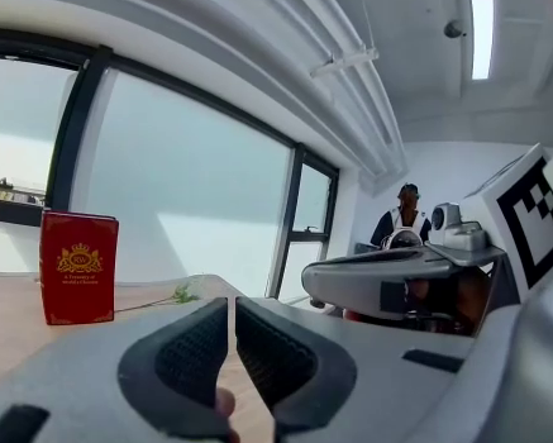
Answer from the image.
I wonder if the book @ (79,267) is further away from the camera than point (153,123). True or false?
False.

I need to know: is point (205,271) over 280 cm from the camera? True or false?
False.

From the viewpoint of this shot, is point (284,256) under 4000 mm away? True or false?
True.

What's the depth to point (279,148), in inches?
66.0 in.

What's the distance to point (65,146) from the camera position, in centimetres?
It's roughly 46.6 cm from the lens.

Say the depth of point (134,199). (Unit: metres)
0.846 m or so.

